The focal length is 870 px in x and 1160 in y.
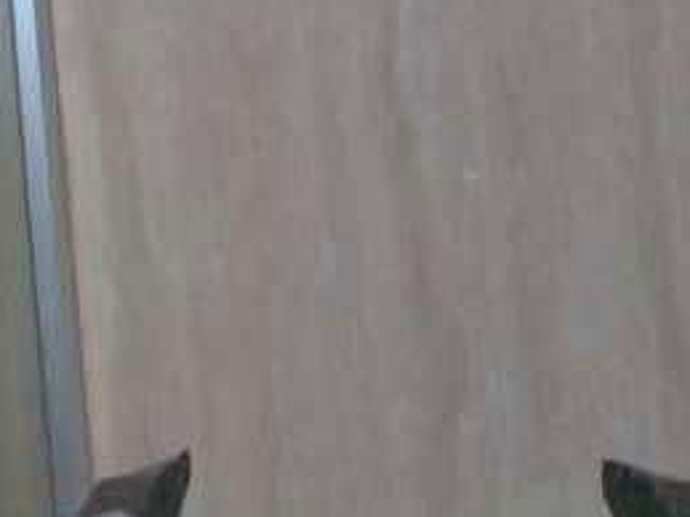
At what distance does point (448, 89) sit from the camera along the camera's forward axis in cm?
88.8

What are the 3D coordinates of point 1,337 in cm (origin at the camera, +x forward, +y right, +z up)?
(73.5, -29.2, -4.9)

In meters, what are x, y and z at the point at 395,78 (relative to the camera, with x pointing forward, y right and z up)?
(0.890, 0.050, 0.140)

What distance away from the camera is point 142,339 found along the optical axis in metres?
0.872

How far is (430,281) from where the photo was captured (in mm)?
868

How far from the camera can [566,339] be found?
2.836 ft

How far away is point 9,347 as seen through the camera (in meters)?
0.758

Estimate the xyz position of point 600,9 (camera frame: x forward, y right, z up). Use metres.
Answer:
(0.892, 0.266, 0.197)

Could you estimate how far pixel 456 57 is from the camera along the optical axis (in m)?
0.891

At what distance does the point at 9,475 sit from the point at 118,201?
0.789ft

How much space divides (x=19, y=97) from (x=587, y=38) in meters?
0.562

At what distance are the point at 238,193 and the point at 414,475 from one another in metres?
0.277

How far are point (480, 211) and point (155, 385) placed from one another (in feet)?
1.154

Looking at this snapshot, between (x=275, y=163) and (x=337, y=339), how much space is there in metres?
0.149

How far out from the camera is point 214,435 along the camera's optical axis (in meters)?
0.859

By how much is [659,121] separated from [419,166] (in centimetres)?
25.3

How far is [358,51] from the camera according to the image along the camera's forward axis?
89.3 centimetres

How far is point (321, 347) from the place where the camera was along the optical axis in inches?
34.05
